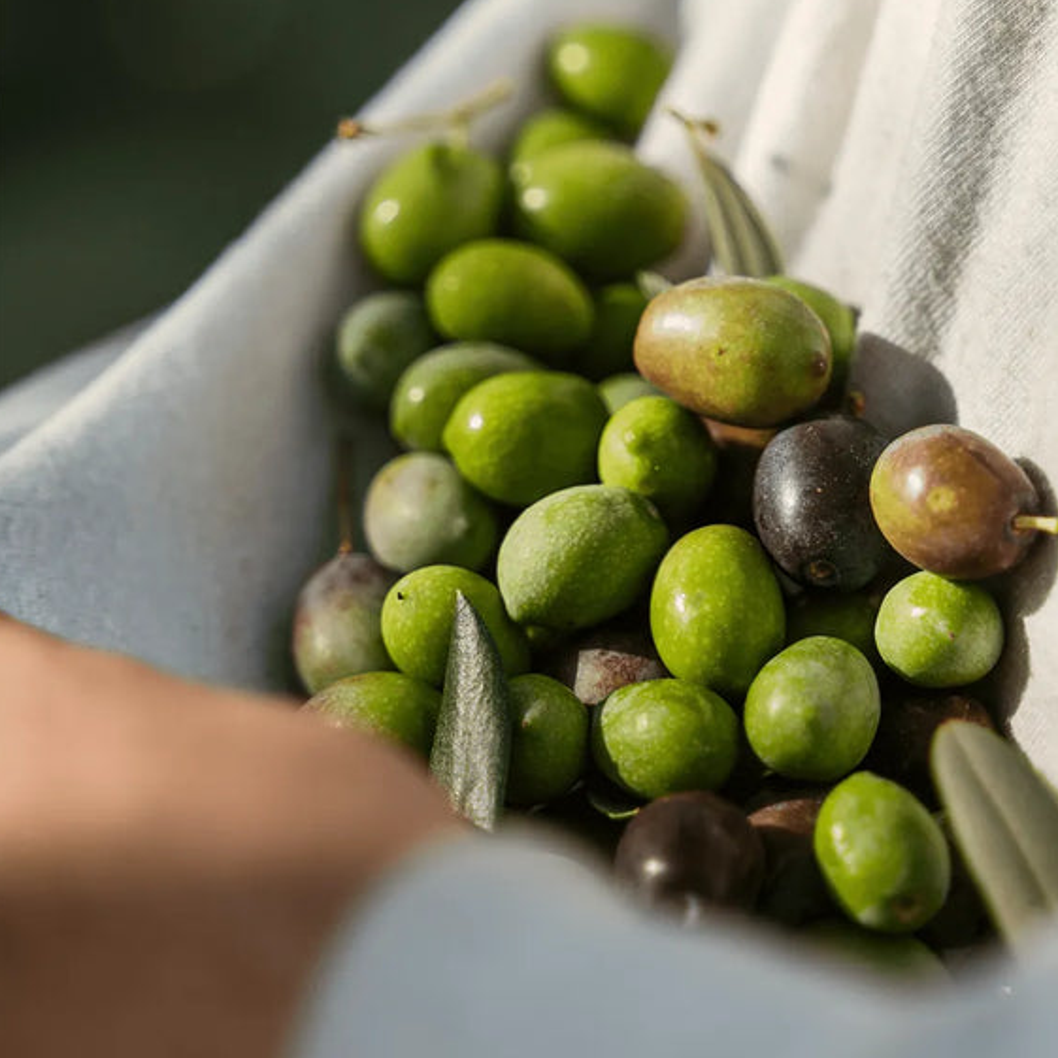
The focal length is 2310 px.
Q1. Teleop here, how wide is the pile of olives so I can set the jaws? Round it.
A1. about 8 cm

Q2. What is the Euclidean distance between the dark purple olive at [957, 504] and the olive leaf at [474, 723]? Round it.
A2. about 6 cm

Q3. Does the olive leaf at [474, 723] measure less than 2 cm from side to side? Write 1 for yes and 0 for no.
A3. 1

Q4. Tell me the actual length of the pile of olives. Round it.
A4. about 11 cm

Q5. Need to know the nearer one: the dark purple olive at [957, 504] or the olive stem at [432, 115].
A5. the dark purple olive

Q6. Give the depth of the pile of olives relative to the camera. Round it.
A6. about 26 cm

